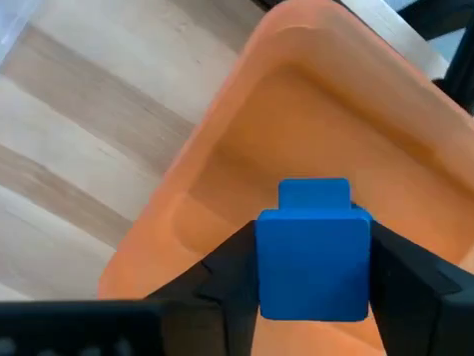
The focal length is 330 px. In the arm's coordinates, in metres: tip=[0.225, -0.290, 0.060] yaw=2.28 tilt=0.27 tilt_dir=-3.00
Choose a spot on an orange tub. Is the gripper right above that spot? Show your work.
Orange tub: pixel (328, 110)
Spot straight below the gripper: (313, 232)
Offset right in the picture ≈ 0.025 m
Offset up in the picture ≈ 0.046 m
Picture right, in the arm's axes = (cos(yaw), sin(yaw)) = (cos(2.28), sin(2.28)) = (-0.651, 0.759)
Picture up, in the arm's axes = (-sin(yaw), cos(yaw)) = (-0.759, -0.651)
Move = offset right * picture right + offset up * picture up = 0.025 * (-0.651, 0.759) + 0.046 * (-0.759, -0.651) = (-0.051, -0.011) m
Goal = tip + move = (0.225, -0.290) + (-0.051, -0.011) = (0.174, -0.301) m
Length of the move = sqrt((-0.051)^2 + (-0.011)^2) = 0.052 m
Lined up (within 0.02 m)? 0.052 >= 0.02, so no
